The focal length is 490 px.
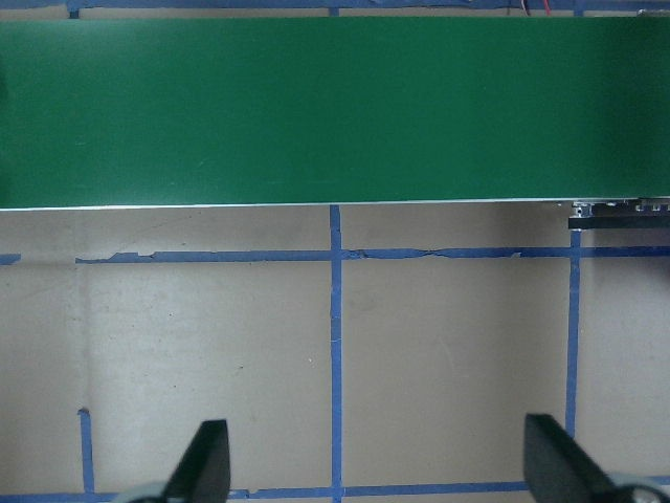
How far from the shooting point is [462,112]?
39.6 cm

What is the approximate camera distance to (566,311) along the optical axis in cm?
48.4

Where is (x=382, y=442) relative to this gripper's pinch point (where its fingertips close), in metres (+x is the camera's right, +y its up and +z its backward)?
(0.034, -0.134, -0.329)

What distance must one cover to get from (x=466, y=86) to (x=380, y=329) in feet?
0.773

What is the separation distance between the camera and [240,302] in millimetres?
473

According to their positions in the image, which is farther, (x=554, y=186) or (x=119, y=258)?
(x=119, y=258)

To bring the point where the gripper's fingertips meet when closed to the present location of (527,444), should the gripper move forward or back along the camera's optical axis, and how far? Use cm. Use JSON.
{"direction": "back", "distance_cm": 1.8}

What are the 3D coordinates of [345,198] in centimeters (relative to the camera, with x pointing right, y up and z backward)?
(0.7, 4.3, -39.6)

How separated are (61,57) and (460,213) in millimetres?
369

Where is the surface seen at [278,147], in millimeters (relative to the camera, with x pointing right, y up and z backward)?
(-47, 84, -393)

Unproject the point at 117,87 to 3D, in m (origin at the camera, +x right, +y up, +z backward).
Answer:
(-0.175, 0.131, -0.387)

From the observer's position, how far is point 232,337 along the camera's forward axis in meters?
0.476

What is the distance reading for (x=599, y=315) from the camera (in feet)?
1.594

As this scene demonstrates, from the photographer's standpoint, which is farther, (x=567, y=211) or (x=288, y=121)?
(x=567, y=211)

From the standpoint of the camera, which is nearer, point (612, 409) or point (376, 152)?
point (376, 152)

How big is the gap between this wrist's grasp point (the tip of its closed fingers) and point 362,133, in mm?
280

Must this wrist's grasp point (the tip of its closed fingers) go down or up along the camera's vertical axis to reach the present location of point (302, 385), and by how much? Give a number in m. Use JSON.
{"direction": "down", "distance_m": 0.074}

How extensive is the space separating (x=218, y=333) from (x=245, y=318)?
31 mm

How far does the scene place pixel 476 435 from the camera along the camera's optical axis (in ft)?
1.614

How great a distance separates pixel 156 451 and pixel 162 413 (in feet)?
0.129

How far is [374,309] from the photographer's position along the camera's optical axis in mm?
478

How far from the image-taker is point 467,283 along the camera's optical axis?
1.571 ft

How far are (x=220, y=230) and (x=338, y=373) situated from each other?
182mm

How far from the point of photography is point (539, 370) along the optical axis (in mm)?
488

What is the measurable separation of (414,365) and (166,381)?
0.799ft
